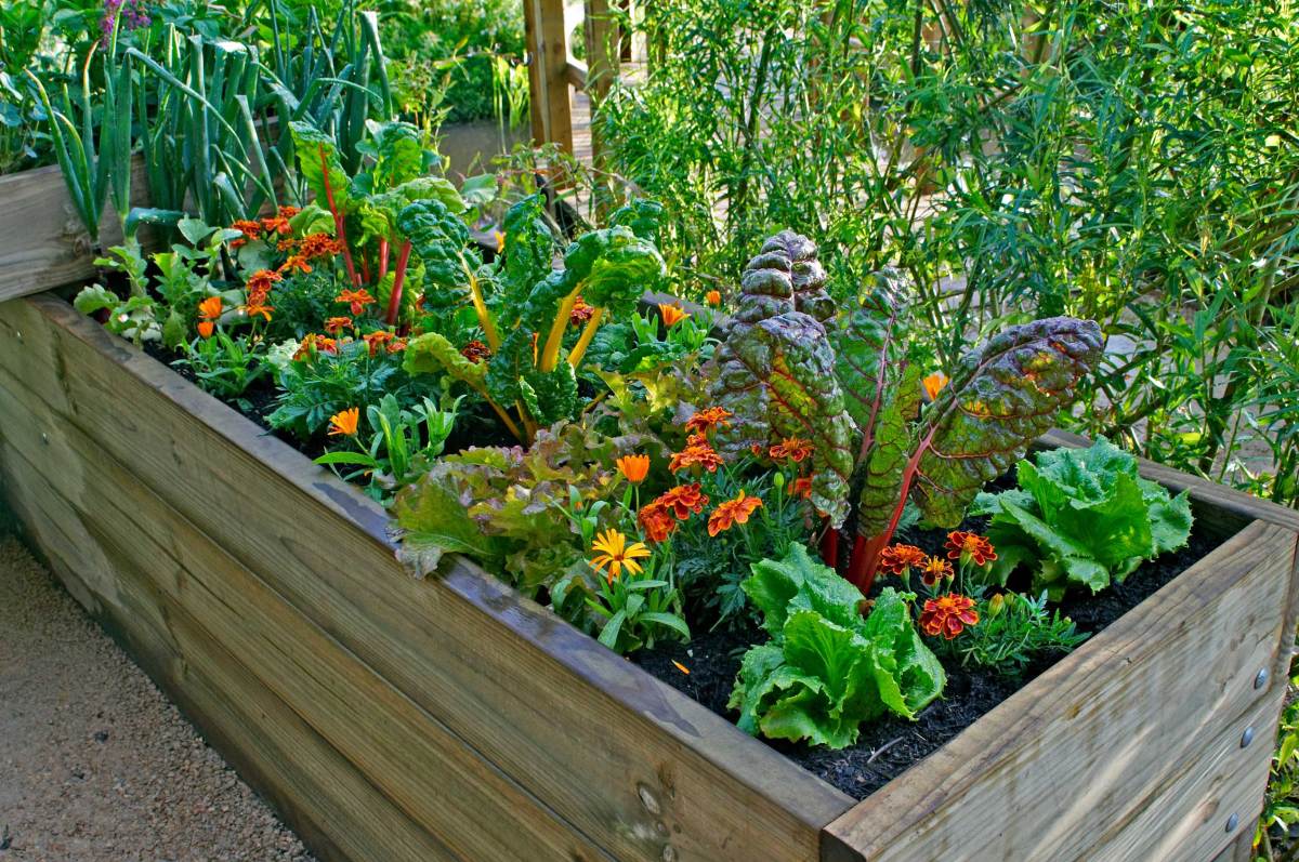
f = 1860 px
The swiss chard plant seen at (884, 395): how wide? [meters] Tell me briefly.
The breadth of the swiss chard plant seen at (884, 395) is about 0.40 meters.

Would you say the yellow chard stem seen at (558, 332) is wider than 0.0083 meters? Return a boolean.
True

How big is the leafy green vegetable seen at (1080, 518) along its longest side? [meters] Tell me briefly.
The estimate for the length of the leafy green vegetable seen at (1080, 518) is 0.26 meters.

